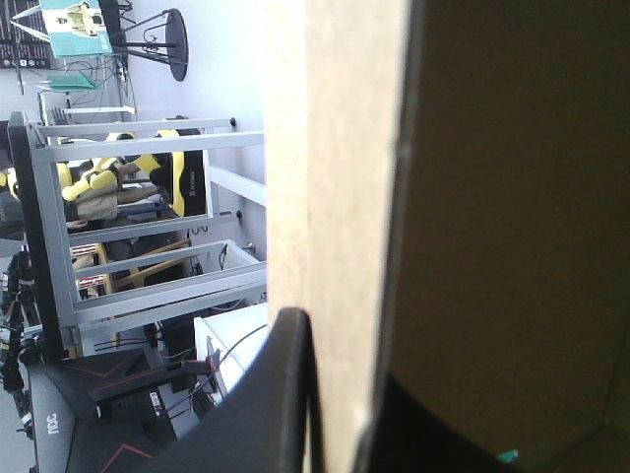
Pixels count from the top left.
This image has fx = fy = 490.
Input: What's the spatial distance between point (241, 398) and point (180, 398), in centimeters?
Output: About 204.4 centimeters apart.
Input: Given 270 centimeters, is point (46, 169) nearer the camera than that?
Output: yep
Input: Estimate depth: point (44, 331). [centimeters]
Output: Roughly 177.7 centimeters from the viewpoint.
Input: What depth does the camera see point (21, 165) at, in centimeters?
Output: About 172.9 centimeters from the camera.
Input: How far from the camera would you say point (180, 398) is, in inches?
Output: Roughly 75.9 inches.
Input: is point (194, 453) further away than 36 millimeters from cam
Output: yep
